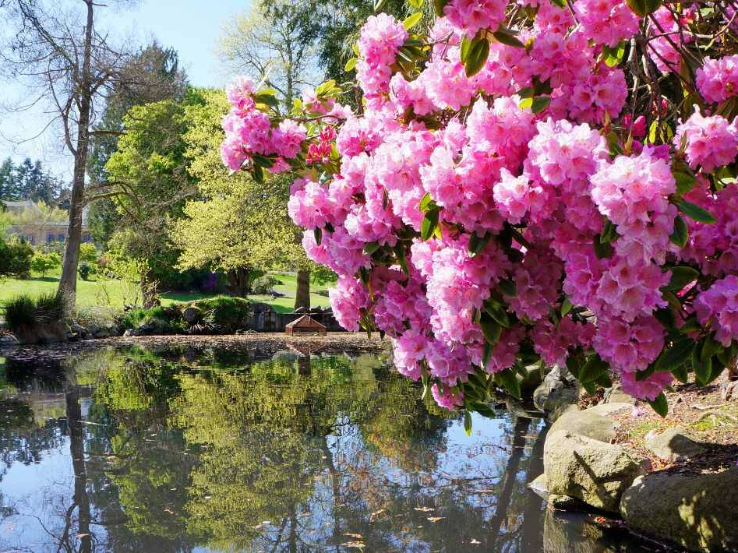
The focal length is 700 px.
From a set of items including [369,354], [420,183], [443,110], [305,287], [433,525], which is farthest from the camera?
[305,287]

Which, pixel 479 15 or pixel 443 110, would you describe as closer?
pixel 479 15

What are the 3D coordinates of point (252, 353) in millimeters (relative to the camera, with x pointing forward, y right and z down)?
(15066, -2529, 1669)

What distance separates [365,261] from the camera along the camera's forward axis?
267 centimetres

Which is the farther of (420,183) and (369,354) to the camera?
(369,354)

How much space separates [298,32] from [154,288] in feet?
33.1

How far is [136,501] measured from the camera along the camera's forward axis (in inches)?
191

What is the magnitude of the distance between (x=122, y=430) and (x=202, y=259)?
15.4m

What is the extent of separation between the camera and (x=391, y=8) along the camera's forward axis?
658 inches

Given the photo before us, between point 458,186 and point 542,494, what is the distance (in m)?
3.86

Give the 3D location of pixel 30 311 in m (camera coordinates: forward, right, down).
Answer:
(16.46, -8.15, 0.83)

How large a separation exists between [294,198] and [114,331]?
18027mm

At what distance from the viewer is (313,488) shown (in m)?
5.20

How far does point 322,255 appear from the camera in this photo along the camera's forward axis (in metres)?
2.88

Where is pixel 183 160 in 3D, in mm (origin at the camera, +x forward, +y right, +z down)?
(30098, -8094, -5079)

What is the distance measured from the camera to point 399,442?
669cm

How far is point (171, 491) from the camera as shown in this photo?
16.6 feet

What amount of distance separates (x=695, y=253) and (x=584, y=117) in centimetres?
58

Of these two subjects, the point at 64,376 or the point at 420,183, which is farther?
the point at 64,376

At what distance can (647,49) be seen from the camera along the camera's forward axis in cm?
269

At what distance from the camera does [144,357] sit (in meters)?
14.2

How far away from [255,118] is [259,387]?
23.9ft

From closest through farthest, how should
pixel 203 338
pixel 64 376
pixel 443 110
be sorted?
pixel 443 110 < pixel 64 376 < pixel 203 338
